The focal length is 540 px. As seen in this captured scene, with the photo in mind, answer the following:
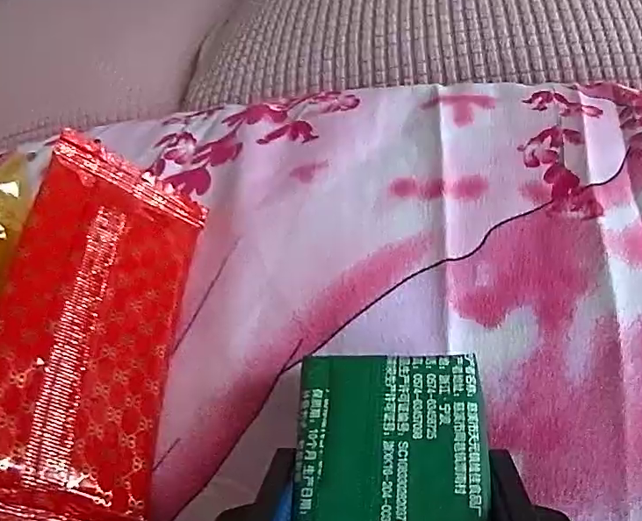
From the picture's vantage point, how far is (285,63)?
27.8 centimetres

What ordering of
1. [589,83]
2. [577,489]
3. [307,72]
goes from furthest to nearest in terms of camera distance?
[307,72] > [589,83] > [577,489]

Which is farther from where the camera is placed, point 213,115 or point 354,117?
point 213,115

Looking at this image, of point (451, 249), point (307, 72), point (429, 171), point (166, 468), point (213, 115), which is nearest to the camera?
point (166, 468)

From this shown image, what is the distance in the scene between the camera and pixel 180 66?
35.8cm

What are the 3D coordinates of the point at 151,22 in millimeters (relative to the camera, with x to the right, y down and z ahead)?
(-138, -191, 386)

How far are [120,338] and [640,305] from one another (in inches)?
5.77

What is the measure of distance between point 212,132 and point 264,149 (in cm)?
3.4

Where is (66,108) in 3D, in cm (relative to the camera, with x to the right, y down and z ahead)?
(-17.5, -10.7, 33.1)

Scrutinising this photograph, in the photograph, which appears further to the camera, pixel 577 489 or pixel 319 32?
pixel 319 32

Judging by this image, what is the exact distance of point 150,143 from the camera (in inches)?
9.25

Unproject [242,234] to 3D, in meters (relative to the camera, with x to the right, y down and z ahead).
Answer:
(-0.026, -0.009, 0.180)

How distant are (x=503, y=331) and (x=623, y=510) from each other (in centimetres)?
5.6

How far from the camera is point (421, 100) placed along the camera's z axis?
212 millimetres

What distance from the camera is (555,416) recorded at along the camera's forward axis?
117 millimetres

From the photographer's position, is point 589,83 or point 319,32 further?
point 319,32

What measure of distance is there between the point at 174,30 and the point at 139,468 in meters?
0.348

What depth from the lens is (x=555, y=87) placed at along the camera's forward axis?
0.671ft

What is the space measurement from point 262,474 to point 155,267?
7.4 cm

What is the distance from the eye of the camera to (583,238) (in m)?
0.148

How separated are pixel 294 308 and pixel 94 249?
0.209ft

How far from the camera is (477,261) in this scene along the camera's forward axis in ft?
0.496

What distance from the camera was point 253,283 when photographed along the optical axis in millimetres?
166
